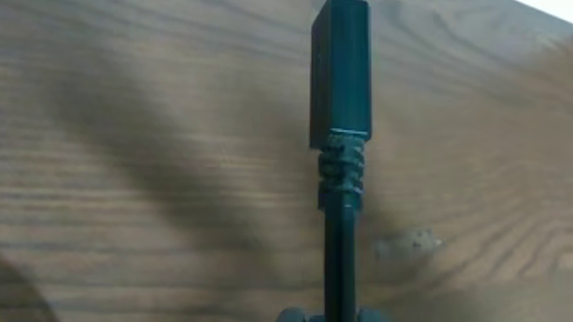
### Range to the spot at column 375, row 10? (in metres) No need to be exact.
0.51 meters

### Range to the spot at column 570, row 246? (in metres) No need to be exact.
0.59 meters

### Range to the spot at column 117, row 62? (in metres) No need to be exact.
0.34 meters

